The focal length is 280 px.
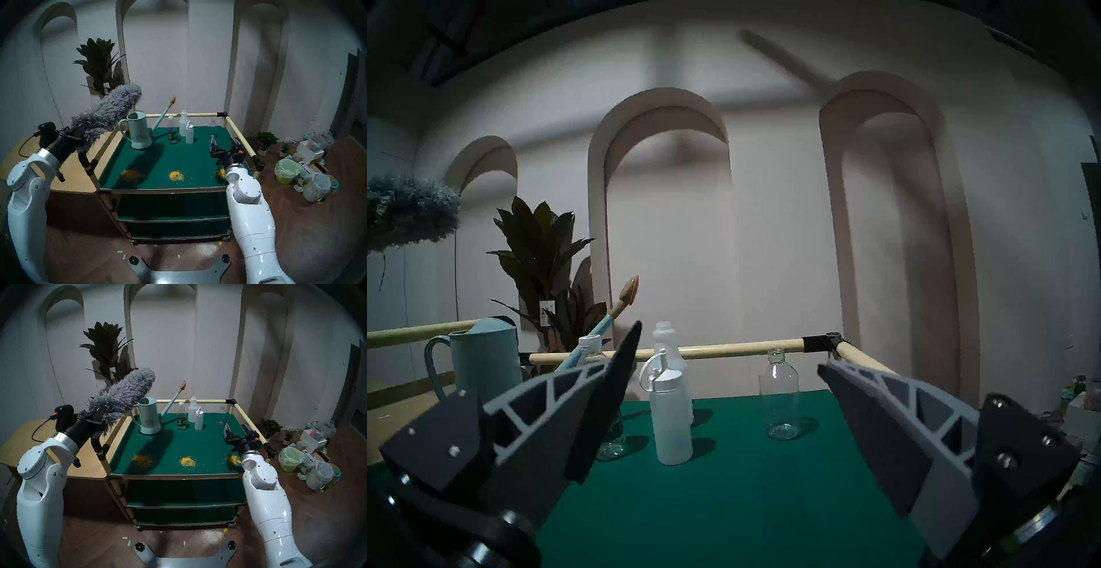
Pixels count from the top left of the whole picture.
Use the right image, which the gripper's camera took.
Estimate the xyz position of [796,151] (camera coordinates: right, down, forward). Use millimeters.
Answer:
(353, -704, 1429)

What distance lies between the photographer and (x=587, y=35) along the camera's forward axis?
152.0cm

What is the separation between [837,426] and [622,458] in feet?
1.103

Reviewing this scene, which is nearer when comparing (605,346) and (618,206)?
(605,346)

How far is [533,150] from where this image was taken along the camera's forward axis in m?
1.513

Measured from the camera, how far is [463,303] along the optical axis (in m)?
1.725

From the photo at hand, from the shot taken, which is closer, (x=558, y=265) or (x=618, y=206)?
(x=558, y=265)

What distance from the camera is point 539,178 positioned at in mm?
1504

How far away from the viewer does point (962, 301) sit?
1.474 meters

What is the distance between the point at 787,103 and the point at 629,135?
982mm

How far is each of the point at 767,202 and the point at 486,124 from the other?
1.986 meters

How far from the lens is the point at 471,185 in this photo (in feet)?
5.719

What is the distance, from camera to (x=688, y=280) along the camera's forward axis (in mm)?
1638

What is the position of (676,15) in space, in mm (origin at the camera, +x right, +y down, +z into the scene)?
(-337, -1718, 1486)

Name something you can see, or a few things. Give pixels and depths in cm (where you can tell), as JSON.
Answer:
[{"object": "clear bottle", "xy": [782, 396]}, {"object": "back rail", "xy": [724, 350], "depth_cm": 57.9}, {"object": "white pump bottle", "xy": [670, 416], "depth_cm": 36.9}, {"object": "taller white bottle", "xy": [668, 349]}]

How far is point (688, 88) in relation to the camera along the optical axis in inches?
57.87

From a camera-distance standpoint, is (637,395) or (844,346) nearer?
(844,346)

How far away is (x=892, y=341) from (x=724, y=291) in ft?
3.352
